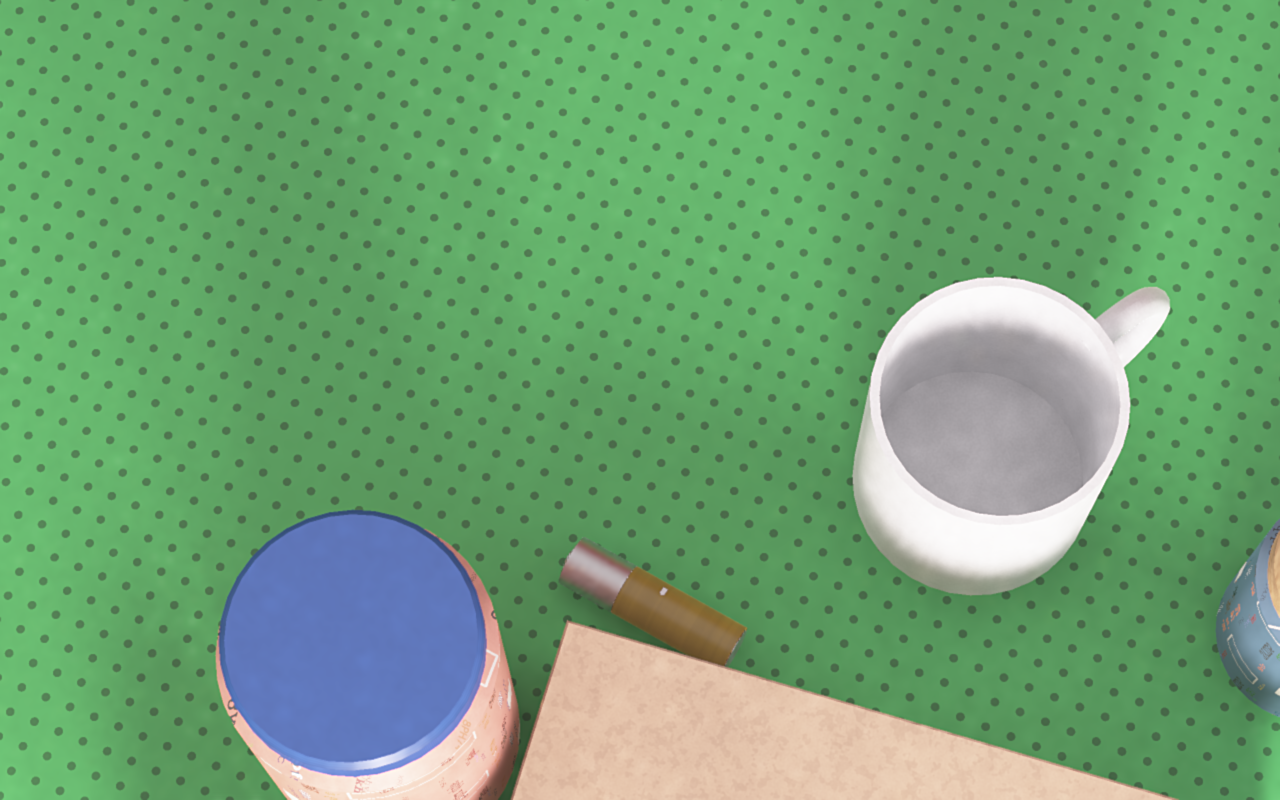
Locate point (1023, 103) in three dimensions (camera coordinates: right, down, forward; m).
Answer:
(0.140, -0.108, 1.085)

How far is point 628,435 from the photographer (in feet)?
3.44

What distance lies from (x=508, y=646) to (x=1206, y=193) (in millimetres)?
300

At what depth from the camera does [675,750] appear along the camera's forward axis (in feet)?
3.11

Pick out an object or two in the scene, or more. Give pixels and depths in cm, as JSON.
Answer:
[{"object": "mug", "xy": [994, 429], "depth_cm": 104.4}]

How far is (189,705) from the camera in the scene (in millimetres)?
1022

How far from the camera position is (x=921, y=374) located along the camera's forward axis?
1040 millimetres

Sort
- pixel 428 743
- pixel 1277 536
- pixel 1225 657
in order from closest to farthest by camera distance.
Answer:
pixel 428 743
pixel 1277 536
pixel 1225 657

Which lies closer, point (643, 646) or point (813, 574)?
point (643, 646)

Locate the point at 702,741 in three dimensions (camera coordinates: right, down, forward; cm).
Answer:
(2.0, 10.9, 94.9)

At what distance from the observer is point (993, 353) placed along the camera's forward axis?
102.9cm

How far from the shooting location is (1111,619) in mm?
1028

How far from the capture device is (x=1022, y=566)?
39.36 inches

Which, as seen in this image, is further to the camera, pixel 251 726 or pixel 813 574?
pixel 813 574

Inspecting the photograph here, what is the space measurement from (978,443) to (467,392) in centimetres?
18.1

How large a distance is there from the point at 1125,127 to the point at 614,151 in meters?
0.19

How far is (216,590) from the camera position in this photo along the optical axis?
3.393ft

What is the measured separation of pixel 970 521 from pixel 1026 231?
166 millimetres
